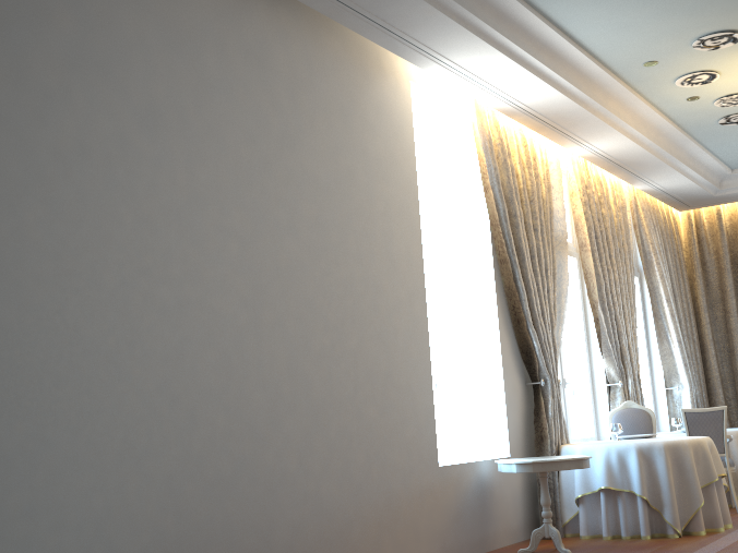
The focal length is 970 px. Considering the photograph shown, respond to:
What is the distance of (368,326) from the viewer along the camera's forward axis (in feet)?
23.9

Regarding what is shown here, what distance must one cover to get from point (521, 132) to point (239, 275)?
4925 mm

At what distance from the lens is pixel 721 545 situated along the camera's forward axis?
7.88 m

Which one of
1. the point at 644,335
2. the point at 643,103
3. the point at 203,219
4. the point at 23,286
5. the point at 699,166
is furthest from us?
the point at 644,335

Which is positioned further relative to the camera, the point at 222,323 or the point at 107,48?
the point at 222,323

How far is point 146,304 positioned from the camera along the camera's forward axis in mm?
5385

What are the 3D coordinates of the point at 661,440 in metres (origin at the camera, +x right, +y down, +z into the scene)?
(2.67, 1.50, 8.93)

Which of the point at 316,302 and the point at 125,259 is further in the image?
the point at 316,302

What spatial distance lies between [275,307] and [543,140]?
5.30 m

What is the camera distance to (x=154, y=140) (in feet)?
18.4

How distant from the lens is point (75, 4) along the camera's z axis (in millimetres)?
5231

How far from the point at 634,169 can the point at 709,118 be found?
1.28 m

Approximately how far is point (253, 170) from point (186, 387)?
158cm

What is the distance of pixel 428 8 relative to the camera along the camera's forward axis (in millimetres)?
6948

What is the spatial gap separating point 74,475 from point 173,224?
156cm

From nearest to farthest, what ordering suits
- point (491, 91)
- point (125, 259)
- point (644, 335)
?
point (125, 259)
point (491, 91)
point (644, 335)

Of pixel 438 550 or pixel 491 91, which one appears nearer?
pixel 438 550

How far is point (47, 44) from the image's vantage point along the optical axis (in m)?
5.03

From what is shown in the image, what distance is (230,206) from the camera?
20.1ft

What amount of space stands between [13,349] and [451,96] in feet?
18.0

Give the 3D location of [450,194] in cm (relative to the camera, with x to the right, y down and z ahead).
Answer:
(81, -82, 964)

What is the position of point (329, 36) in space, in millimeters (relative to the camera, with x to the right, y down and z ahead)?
(-306, -1844, 7376)

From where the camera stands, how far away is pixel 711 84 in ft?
32.1
